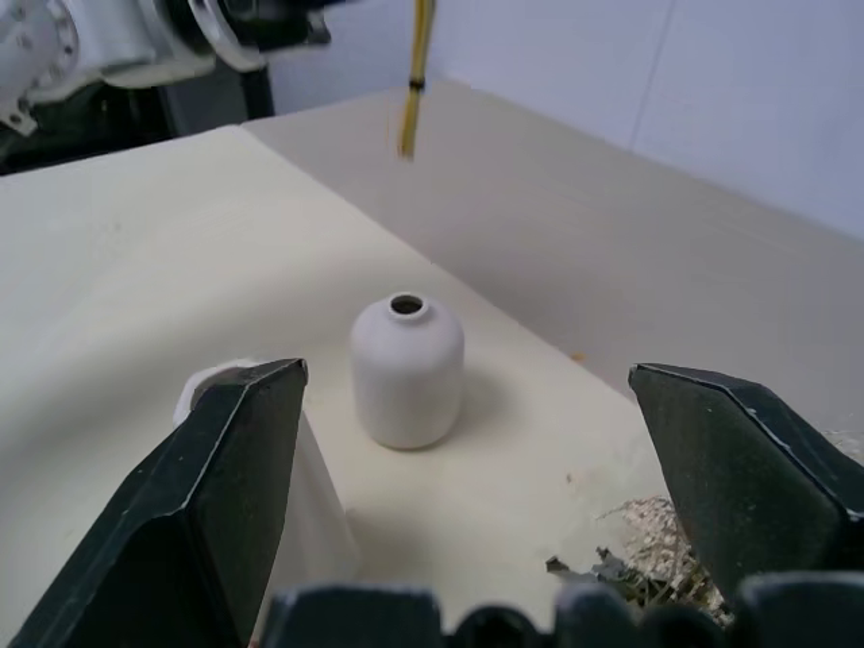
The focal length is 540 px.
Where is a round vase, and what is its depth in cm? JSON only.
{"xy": [407, 367], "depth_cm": 30.8}
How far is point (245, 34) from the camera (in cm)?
25.9
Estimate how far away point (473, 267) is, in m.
0.52
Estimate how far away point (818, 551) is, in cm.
5.9
